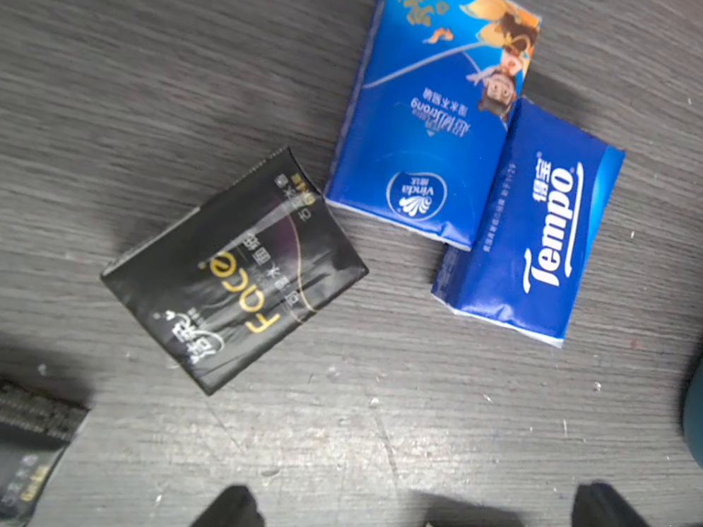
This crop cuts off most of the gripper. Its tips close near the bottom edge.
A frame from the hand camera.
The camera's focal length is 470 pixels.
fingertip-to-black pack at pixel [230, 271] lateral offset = 52 millimetres to the left
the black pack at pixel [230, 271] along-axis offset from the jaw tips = 59 millimetres
